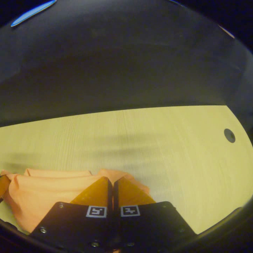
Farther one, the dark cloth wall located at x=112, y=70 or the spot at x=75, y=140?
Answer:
The spot at x=75, y=140
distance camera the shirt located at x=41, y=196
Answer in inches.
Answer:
Approximately 5.0 inches
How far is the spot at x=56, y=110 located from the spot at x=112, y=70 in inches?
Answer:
Approximately 7.4 inches
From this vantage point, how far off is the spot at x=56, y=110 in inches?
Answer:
Approximately 10.1 inches
